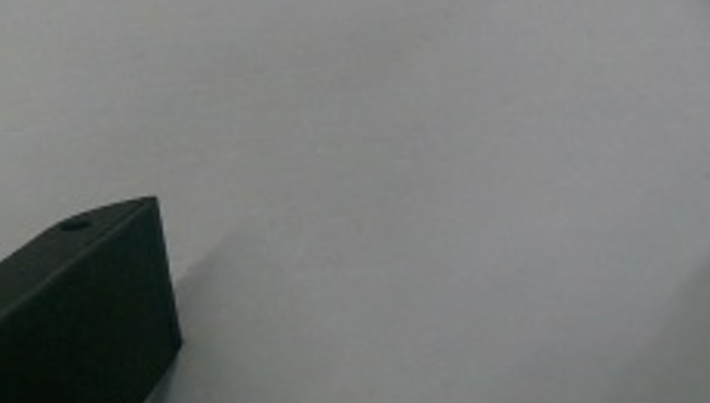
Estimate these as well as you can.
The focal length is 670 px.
Determine whether pixel (x=75, y=275) is positioned farther from the camera than pixel (x=640, y=259).
Nope

How far from the camera would you say pixel (x=622, y=269) is?
100 millimeters

Between pixel (x=127, y=296) and pixel (x=342, y=10), which is nearer the lens?
Pixel (x=127, y=296)

